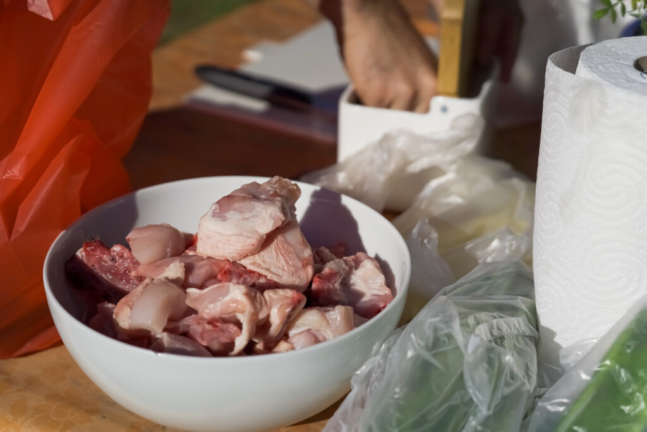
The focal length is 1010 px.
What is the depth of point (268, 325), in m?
0.667
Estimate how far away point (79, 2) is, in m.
0.735
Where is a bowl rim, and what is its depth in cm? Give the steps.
Position in the image: (247, 359)
Opposite edges: (43, 279), (410, 276)
Apparent span = sqrt((410 - 43)^2 + (279 - 276)^2) = 367 px
Real span: about 24.0 cm
Depth = focal length * real span / apparent span = 1010 * 24.0 / 367 = 66.0 cm
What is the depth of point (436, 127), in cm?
91.3
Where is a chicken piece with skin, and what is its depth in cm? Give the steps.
Position in the image: (246, 219)
Opposite edges: (197, 251), (296, 185)
Apparent span = sqrt((296 - 197)^2 + (251 - 185)^2) = 119 px
Real span: about 8.0 cm
Depth = focal length * real span / apparent span = 1010 * 8.0 / 119 = 67.9 cm
